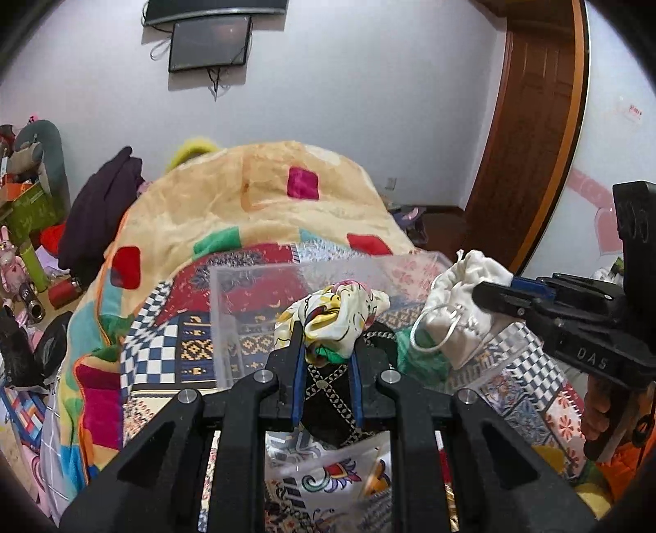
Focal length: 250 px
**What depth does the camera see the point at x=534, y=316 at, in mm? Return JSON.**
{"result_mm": 105}

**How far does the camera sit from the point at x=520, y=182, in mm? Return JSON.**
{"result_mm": 1408}

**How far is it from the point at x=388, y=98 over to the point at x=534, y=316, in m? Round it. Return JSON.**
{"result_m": 1.63}

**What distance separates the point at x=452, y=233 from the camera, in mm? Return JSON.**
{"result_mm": 1843}

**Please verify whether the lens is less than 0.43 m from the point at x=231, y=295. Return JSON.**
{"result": true}

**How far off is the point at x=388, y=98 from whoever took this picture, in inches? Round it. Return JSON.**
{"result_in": 51}

